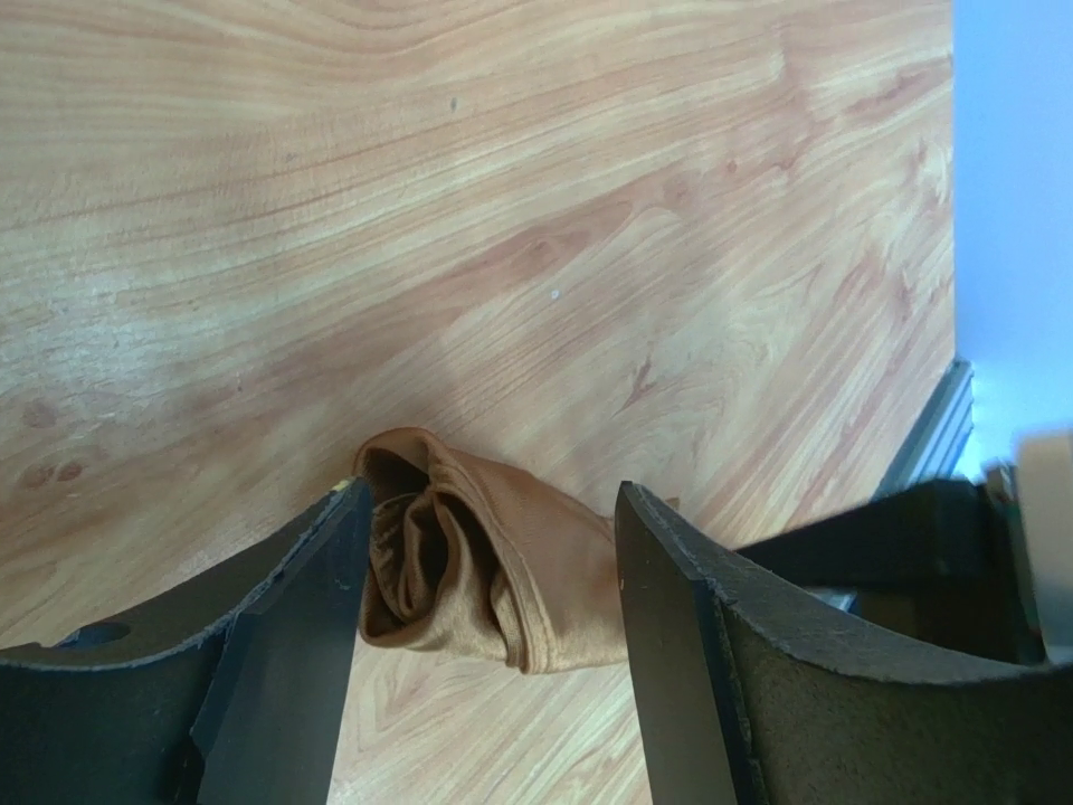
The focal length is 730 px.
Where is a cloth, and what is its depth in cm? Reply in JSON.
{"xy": [493, 585], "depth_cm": 17.6}
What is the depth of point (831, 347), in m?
0.418
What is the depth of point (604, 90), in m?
0.237
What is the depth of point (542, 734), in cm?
24.3
